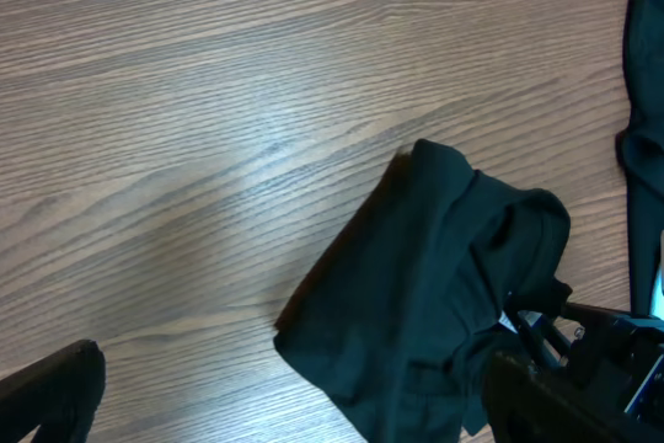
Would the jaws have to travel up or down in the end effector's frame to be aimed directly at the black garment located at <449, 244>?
Down
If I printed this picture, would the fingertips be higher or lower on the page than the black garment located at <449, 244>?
Lower
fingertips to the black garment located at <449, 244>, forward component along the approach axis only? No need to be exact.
0.18 meters
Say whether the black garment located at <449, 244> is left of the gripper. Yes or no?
No
